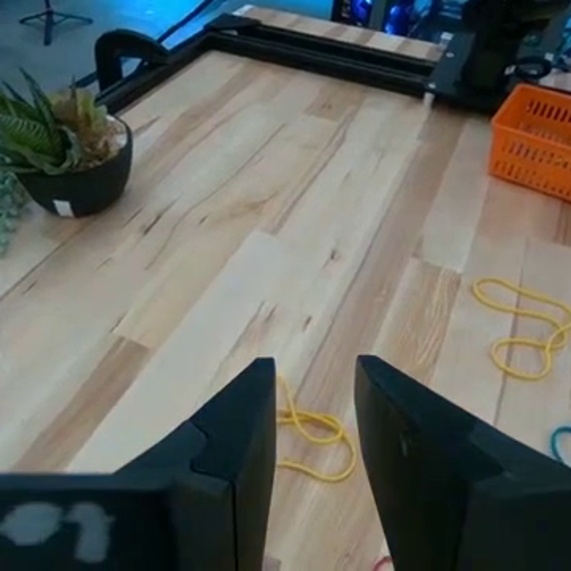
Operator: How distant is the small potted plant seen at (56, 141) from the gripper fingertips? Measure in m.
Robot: 0.349 metres
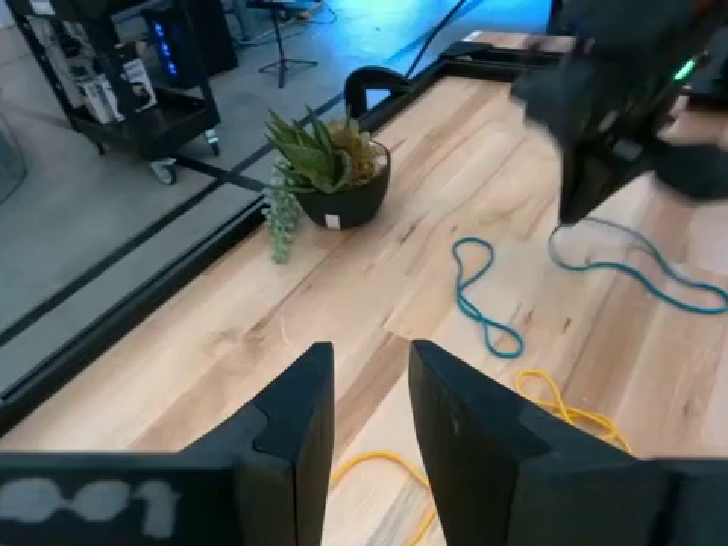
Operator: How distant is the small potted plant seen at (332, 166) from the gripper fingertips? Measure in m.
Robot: 0.341 metres
